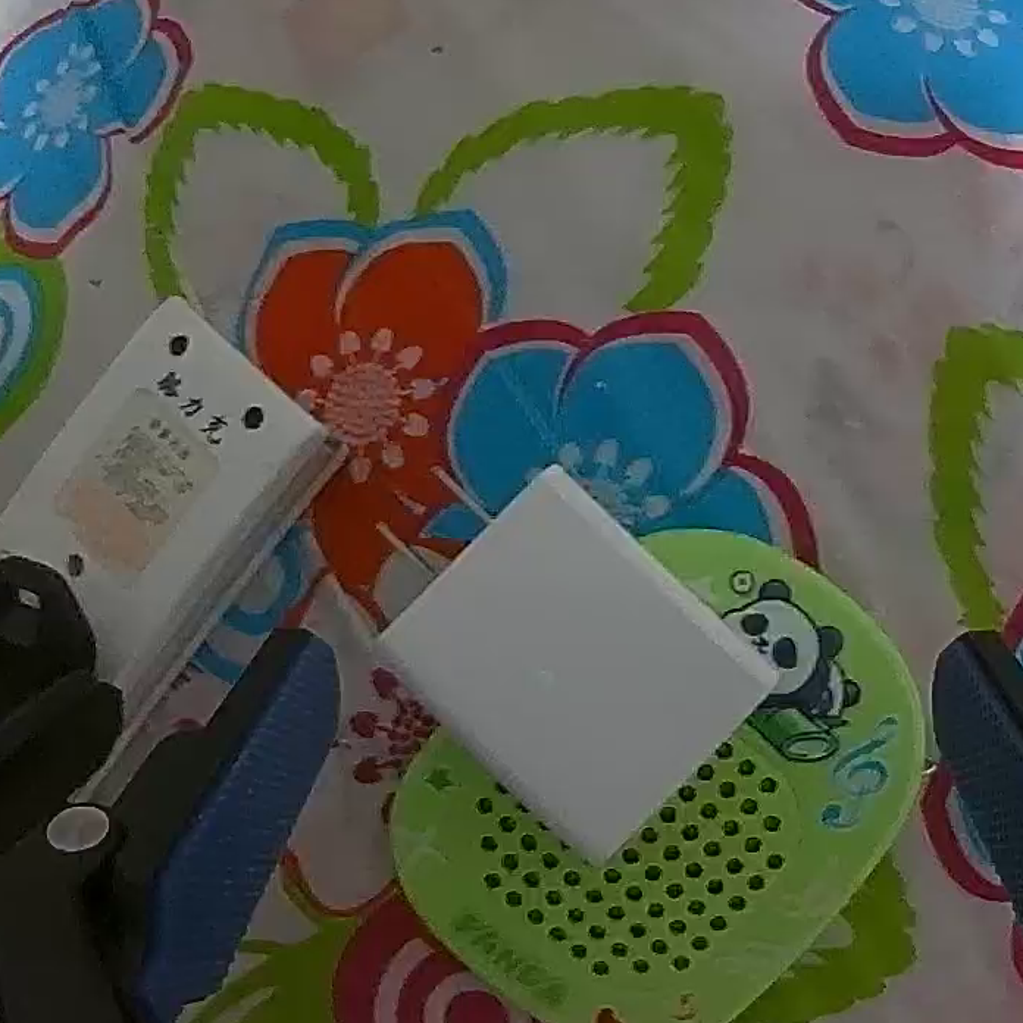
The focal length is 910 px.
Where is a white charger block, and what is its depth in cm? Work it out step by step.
Position in the image: (553, 647)
Edges: (462, 553), (687, 773)
Apparent span = √((687 - 462)² + (773 - 553)²) = 315 px
Actual span ≈ 4.4 cm
Distance from the camera = focal length · actual span / apparent span = 910 · 4.4 / 315 = 12.7 cm
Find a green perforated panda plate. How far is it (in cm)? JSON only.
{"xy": [651, 945], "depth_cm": 13.3}
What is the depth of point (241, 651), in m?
0.157
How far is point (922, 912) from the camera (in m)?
0.139
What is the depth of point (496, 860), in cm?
13.8
